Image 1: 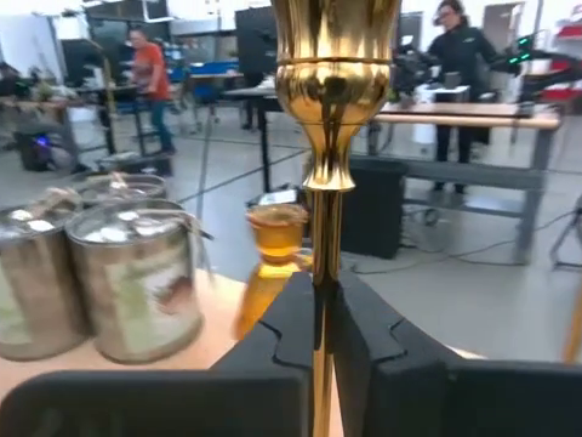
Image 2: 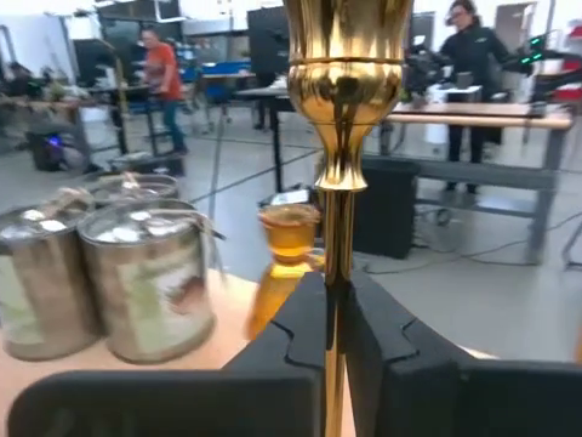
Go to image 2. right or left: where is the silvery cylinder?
left
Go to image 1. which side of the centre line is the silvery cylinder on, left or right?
left
